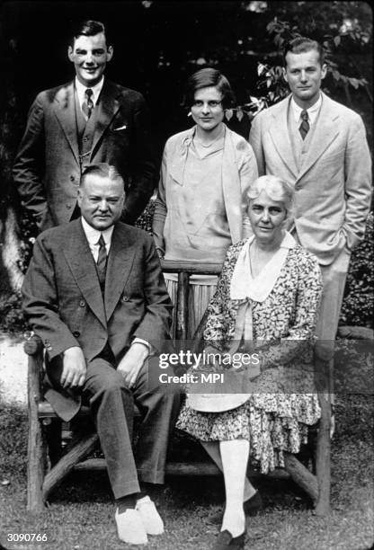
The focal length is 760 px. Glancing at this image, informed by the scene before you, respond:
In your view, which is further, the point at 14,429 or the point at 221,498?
the point at 14,429

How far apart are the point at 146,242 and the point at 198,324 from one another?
72 centimetres

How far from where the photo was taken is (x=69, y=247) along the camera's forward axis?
11.3ft

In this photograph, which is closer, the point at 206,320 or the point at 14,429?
the point at 206,320

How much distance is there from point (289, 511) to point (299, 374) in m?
0.65

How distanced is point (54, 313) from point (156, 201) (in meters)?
1.04

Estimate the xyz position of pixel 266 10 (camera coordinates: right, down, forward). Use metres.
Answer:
(0.66, -2.20, 6.30)

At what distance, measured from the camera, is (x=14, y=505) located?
350 cm

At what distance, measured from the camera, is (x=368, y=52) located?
6.58m

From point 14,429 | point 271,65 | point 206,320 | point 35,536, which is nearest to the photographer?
point 35,536

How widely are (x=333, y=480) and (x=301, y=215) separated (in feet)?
4.43

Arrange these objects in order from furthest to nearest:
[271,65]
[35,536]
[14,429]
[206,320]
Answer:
[271,65] → [14,429] → [206,320] → [35,536]

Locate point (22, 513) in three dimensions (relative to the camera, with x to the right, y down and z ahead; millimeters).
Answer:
(-733, 1066, 3395)

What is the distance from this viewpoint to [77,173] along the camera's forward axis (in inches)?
154

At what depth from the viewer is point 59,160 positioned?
395 cm

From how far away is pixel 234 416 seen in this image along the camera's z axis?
321 centimetres

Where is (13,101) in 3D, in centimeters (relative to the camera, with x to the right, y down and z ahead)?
(-130, -131, 571)

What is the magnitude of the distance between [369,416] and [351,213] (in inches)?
59.3

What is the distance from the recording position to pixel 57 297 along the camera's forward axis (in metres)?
3.44

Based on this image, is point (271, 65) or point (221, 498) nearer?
point (221, 498)

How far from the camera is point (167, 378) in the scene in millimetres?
3365

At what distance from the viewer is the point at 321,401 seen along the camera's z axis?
3.44 metres

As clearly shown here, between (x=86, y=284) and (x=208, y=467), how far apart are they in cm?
100
